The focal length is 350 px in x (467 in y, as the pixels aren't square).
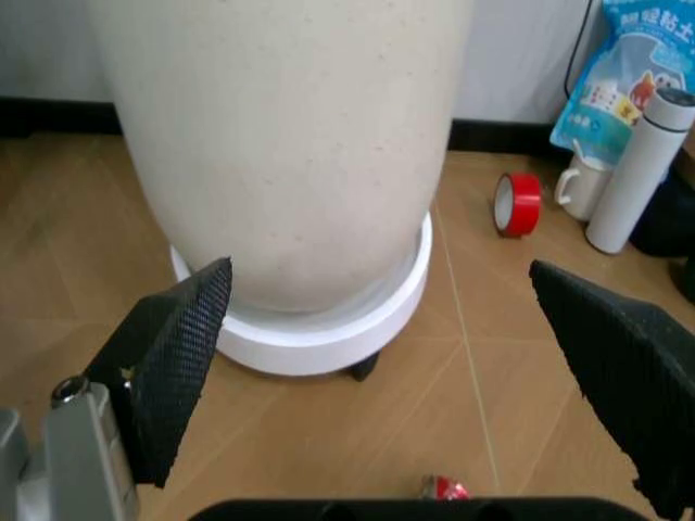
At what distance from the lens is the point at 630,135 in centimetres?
63.6

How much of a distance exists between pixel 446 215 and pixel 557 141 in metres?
0.25

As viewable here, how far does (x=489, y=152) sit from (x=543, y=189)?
5.70 inches

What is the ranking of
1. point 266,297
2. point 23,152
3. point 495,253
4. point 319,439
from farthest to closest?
1. point 23,152
2. point 495,253
3. point 319,439
4. point 266,297

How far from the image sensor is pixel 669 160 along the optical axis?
567mm

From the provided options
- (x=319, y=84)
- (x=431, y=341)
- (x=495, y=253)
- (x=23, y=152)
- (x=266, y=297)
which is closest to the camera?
(x=319, y=84)

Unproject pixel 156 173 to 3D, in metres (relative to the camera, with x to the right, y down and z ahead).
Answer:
(-0.177, -0.064, 0.327)

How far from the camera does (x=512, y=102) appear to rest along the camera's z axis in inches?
31.93

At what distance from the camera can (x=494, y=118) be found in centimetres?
83.2

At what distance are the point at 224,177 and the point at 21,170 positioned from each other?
2.527 ft

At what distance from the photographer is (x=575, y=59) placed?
0.76 metres

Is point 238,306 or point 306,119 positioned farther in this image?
point 238,306

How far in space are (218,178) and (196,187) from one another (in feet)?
0.10

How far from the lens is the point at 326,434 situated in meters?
0.46

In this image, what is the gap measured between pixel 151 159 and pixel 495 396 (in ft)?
1.58

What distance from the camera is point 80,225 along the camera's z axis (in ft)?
2.19

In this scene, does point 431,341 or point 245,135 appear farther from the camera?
point 431,341

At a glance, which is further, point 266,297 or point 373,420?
point 373,420

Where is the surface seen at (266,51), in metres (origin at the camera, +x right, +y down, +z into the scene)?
(-0.053, -0.108, 0.235)

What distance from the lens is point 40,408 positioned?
462mm

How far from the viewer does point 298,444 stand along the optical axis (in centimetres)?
44.9

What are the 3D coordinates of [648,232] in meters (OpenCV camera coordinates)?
(0.573, -0.044, 0.653)

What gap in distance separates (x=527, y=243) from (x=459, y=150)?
0.27 metres
